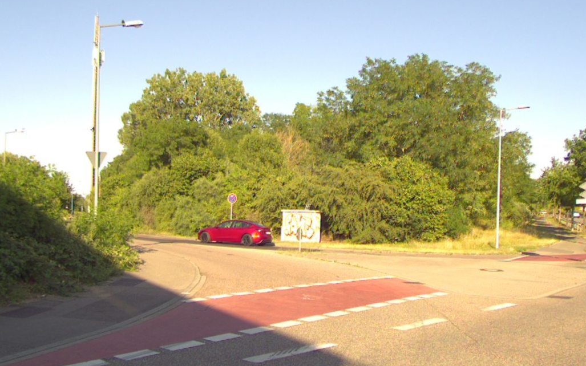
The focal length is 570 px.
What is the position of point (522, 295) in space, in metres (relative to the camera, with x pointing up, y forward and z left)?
(-2.39, 12.75, -5.02)

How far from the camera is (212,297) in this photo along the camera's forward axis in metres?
11.0

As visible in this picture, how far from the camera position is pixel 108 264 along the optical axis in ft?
45.9

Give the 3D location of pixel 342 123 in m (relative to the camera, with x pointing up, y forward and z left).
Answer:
(5.16, 53.00, -4.40)

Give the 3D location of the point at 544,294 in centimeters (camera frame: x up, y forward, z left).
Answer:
(-245, 1319, -568)

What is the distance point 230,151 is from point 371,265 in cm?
3383

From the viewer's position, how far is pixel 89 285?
11415 mm

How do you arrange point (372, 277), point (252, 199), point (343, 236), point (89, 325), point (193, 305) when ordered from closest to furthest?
point (89, 325)
point (193, 305)
point (372, 277)
point (343, 236)
point (252, 199)

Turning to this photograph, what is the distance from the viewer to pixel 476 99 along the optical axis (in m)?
46.3

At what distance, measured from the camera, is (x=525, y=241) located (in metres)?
39.1

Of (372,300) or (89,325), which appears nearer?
(89,325)

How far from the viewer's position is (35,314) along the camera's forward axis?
27.0 feet

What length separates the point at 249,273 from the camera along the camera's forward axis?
595 inches

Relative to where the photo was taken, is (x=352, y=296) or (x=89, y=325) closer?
(x=89, y=325)

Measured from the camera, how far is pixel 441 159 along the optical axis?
44.6 meters

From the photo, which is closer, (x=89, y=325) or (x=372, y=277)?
(x=89, y=325)

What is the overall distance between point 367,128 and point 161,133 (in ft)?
58.2

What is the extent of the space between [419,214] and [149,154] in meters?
26.1

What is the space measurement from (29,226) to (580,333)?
11220 mm

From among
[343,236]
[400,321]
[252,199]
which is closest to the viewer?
[400,321]

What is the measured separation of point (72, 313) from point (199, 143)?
43.4 m

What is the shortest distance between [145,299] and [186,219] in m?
30.9

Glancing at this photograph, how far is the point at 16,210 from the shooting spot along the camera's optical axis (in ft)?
39.8
